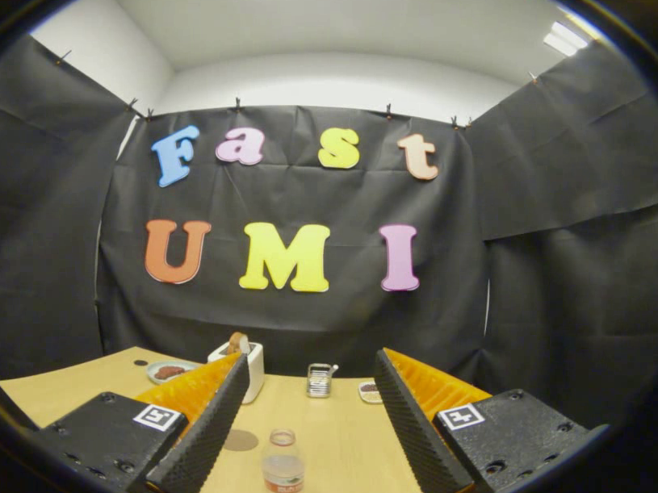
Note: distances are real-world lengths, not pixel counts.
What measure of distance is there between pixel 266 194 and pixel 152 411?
1.087 meters

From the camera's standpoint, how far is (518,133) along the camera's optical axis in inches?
33.15

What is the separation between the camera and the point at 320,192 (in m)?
1.095

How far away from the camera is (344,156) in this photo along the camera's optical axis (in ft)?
3.763

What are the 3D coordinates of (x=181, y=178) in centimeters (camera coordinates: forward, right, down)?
(109.2, -70.4, -37.9)

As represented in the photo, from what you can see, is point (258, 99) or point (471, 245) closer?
point (471, 245)

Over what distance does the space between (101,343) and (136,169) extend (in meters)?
1.067

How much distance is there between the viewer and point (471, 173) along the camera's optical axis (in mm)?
1143

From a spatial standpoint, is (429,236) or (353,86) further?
(353,86)

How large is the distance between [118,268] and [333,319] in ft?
3.328

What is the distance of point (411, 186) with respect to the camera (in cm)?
111.4

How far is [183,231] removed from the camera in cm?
102.3

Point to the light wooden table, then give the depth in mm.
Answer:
[345, 440], 434 mm

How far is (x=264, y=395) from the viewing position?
2.085 ft

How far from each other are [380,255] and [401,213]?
23.2 cm

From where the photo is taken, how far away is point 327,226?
105.4 cm

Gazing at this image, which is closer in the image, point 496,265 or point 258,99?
point 496,265

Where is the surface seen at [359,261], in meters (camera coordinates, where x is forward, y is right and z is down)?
(1.014, 0.119, 0.064)

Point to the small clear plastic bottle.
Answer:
(282,464)

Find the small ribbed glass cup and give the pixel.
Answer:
(319,381)

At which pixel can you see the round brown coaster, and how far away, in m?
[240,440], 0.401 m
